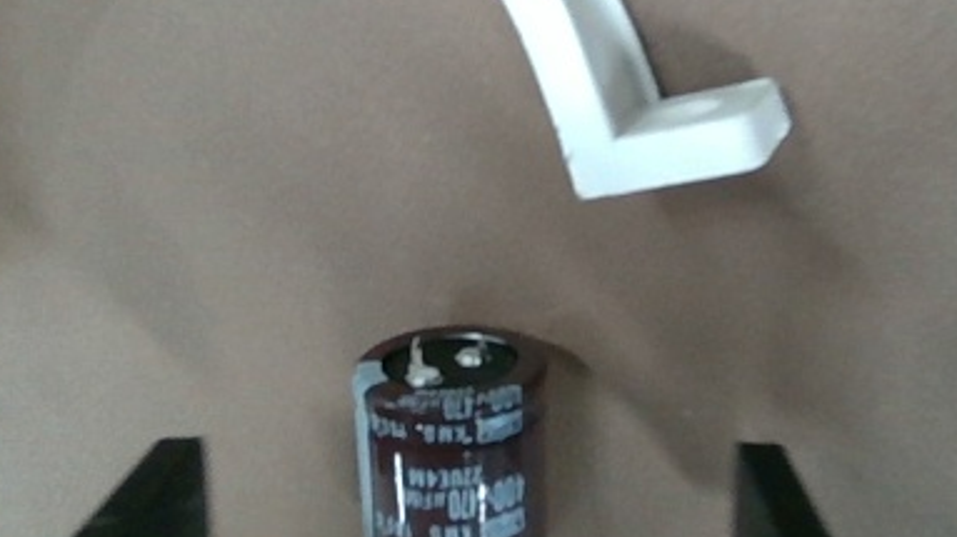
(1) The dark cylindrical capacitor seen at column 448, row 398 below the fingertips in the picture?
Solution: no
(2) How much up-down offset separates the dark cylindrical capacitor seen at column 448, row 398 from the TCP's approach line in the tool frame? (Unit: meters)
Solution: 0.026 meters up
